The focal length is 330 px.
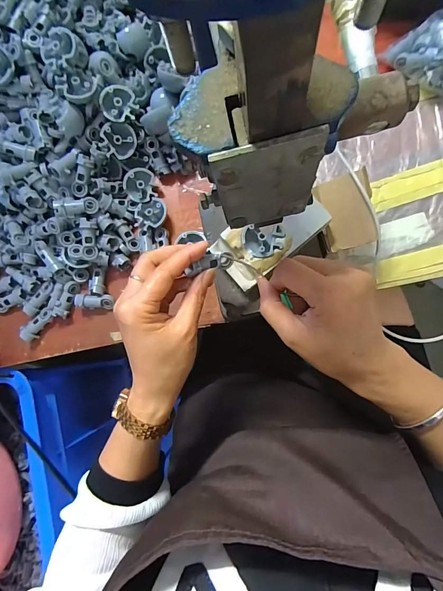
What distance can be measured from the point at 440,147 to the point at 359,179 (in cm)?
12.7

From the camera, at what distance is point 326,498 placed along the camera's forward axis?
0.659 feet

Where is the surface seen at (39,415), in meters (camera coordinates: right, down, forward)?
(-0.231, 0.152, 0.424)

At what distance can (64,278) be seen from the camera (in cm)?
38.2

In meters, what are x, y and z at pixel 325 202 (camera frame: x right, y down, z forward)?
(0.106, -0.095, 0.339)

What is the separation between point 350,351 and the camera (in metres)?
0.238

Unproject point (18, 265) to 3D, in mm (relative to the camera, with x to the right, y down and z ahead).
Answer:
(-241, -36, 397)

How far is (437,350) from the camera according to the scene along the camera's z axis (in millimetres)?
1046

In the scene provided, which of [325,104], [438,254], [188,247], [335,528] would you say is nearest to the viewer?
[325,104]

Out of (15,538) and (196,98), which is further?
(15,538)

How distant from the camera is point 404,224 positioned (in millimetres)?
357

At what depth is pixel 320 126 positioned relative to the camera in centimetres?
13.8

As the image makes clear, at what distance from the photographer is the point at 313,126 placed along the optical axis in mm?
139

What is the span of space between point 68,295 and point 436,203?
1.375 feet

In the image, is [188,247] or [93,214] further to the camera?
[93,214]

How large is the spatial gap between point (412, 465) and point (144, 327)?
20.6 centimetres

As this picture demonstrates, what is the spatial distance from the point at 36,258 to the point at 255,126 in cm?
34.2

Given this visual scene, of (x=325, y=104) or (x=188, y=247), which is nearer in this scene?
(x=325, y=104)

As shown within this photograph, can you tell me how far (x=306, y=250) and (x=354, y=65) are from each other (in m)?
0.175

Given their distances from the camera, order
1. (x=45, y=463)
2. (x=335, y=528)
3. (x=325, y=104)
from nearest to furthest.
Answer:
(x=325, y=104) → (x=335, y=528) → (x=45, y=463)

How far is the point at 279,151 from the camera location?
0.147m

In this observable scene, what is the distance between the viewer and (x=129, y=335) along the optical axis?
0.253m
